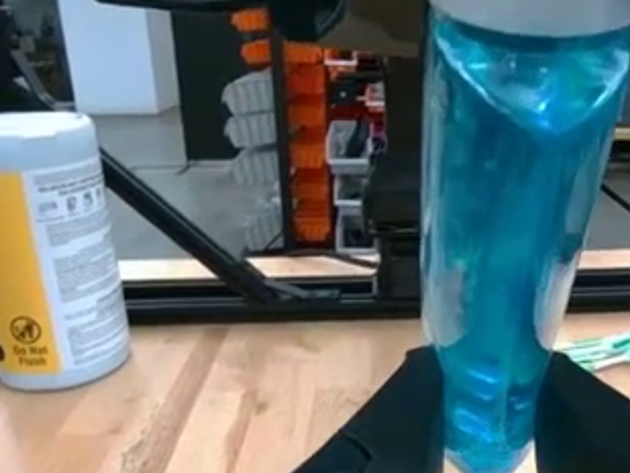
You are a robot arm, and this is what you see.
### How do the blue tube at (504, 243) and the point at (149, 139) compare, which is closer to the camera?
the blue tube at (504, 243)

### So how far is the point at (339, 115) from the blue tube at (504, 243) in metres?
around 2.547 m

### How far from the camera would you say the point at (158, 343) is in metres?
around 0.651 m

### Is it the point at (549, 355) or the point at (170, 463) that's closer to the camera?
the point at (549, 355)

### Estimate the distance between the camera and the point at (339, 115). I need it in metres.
around 2.578 m

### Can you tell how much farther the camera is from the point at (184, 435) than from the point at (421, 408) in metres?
around 0.424 m

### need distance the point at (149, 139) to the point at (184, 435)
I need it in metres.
around 4.982 m

